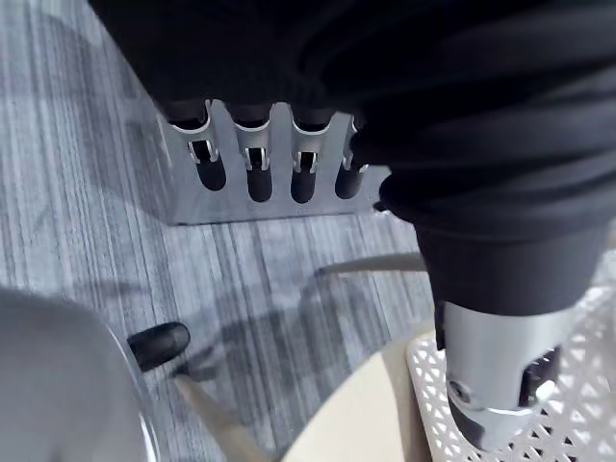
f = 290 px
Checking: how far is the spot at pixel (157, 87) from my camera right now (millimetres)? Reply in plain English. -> Measured from the camera, the spot at pixel (157, 87) is 80 millimetres away.
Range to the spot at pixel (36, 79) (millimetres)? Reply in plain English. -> The distance from the camera to the spot at pixel (36, 79) is 516 millimetres.
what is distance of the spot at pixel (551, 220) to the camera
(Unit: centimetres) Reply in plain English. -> Measured from the camera, the spot at pixel (551, 220) is 4.9 centimetres away.
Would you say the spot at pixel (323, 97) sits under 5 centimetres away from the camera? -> no
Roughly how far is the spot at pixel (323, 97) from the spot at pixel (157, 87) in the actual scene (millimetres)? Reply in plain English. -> The direct distance between the spot at pixel (323, 97) and the spot at pixel (157, 87) works out to 48 millimetres.
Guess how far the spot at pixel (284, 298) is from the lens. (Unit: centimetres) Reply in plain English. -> The range from the camera to the spot at pixel (284, 298) is 63.8 centimetres.
